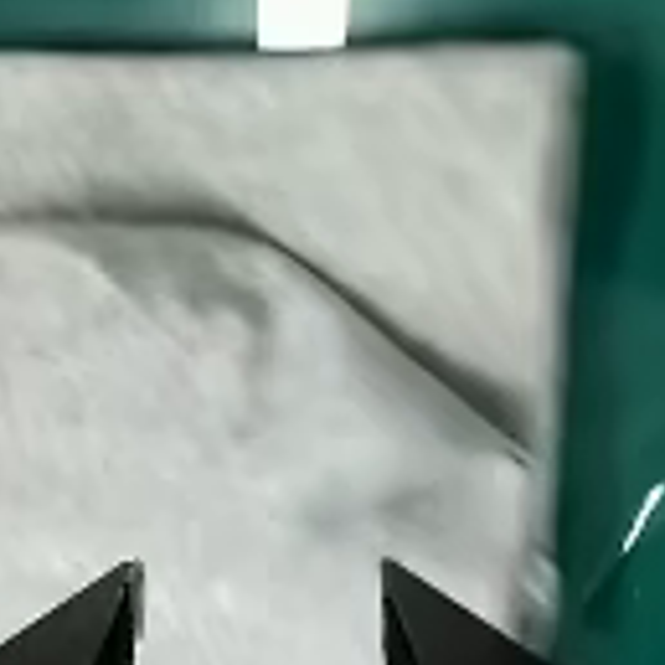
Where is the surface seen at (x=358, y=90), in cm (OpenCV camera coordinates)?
(0.4, -4.3, 21.5)

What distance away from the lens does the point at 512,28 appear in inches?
8.24

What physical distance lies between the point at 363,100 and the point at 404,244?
2.7 centimetres

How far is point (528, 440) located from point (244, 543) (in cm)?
6.7

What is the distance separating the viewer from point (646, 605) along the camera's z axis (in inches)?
9.61

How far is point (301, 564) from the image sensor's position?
0.253 metres

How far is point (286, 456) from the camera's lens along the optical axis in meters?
0.243

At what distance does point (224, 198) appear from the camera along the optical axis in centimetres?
23.1

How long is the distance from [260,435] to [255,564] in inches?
1.30

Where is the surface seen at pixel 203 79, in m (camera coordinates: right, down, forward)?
(-0.024, -0.047, 0.223)

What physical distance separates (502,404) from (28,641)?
12.1 centimetres

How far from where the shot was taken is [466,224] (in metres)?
0.217

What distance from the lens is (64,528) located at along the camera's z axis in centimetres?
27.1

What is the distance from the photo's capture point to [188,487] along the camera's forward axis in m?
0.255

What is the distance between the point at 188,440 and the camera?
24.9 centimetres

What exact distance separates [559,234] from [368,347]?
41mm

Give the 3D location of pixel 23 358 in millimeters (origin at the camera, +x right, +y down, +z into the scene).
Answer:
(-68, 5, 255)
